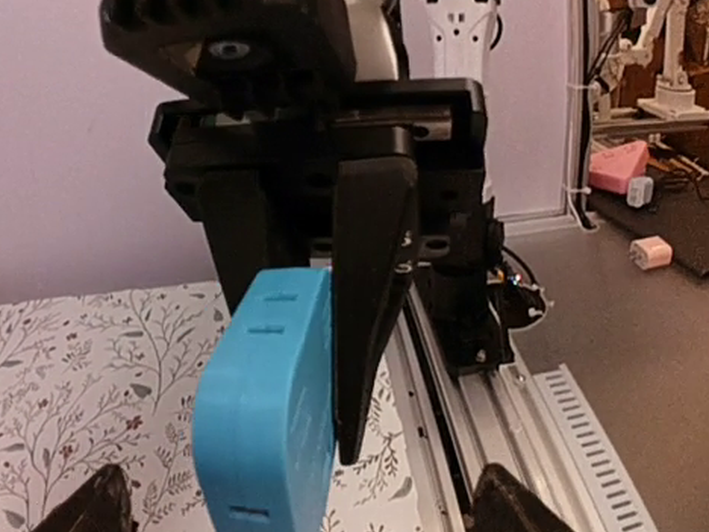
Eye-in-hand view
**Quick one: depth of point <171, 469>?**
approx. 41.4 centimetres

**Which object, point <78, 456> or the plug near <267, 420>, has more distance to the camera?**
point <78, 456>

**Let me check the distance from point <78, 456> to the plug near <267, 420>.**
approx. 45.2 centimetres

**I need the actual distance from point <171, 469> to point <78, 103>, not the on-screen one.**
approx. 50.1 centimetres

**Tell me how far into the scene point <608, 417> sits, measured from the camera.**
approx. 41.9 centimetres

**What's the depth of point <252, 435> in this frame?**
approx. 8.0 centimetres

